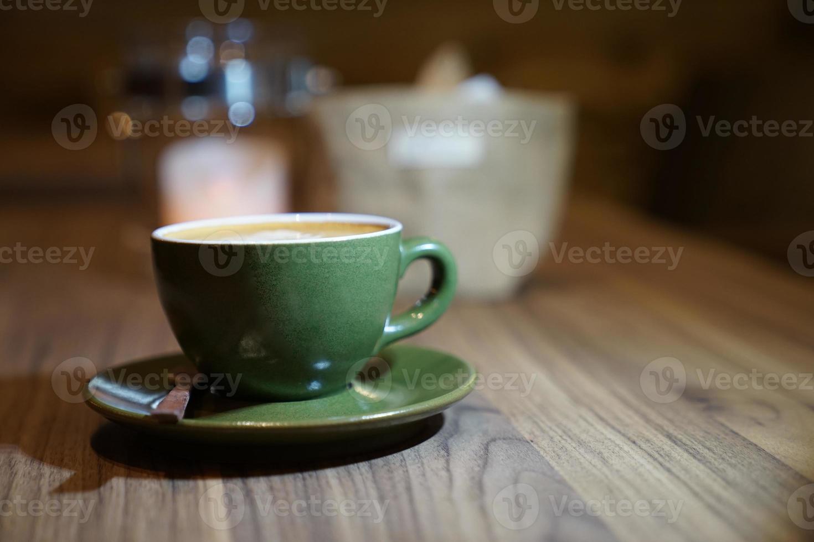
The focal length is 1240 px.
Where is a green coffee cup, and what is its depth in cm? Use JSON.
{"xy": [291, 296], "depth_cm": 46.8}
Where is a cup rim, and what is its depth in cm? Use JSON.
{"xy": [282, 218], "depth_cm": 53.2}
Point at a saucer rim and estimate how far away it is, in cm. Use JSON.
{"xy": [297, 426], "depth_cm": 43.7}
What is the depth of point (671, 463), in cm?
46.4
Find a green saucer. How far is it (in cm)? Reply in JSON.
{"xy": [289, 422], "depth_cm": 43.8}
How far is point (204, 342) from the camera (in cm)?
48.1
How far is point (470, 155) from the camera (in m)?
0.795
